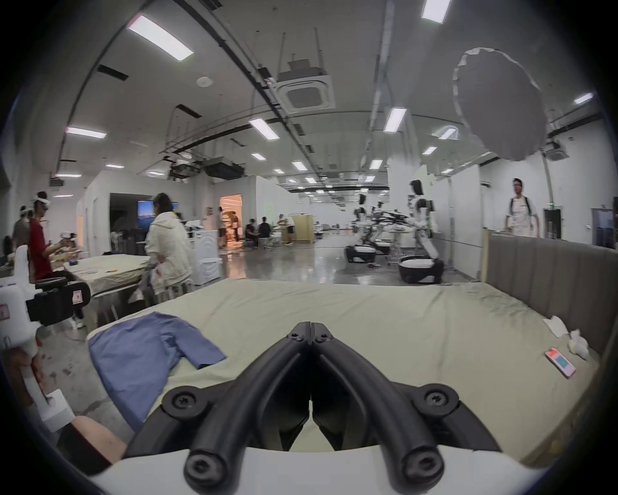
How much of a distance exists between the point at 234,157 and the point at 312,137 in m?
3.79

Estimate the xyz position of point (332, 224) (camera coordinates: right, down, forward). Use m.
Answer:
(1.089, -1.074, 8.245)

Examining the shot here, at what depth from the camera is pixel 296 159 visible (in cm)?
816.7

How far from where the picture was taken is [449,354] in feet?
1.29

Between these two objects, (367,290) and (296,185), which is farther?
(296,185)

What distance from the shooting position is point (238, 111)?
4536 mm

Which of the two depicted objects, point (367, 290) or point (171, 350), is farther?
point (367, 290)

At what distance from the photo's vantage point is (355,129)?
652.7 centimetres

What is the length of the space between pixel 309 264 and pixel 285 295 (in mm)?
3330

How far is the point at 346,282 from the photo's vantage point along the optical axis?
2.84 m

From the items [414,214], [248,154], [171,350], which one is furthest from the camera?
[248,154]

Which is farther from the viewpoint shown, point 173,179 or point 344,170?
point 344,170

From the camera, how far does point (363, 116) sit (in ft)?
18.72

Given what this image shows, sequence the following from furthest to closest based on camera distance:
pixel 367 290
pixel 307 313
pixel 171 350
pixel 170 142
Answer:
pixel 170 142
pixel 367 290
pixel 307 313
pixel 171 350

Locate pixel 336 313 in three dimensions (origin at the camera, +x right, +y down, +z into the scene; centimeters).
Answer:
(12.5, 29.2, 77.8)

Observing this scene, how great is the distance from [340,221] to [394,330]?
7874 millimetres

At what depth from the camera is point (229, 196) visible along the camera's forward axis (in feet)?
24.57

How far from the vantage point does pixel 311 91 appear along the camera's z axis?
249.6cm

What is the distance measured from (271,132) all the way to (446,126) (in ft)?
23.51

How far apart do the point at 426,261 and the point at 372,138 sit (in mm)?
6292

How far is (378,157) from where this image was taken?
23.948 ft

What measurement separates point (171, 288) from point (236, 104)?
18.896ft

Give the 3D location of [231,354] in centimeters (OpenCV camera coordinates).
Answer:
(-23.9, 33.0, 47.1)
